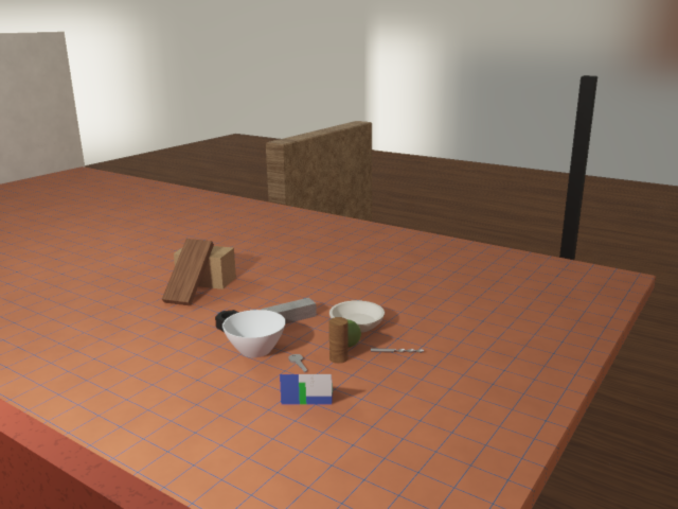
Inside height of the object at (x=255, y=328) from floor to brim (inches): 1.7
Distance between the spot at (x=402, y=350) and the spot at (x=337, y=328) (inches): 4.5
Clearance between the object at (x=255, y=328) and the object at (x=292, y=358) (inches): 1.1
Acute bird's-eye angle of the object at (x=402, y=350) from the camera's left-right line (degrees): 3
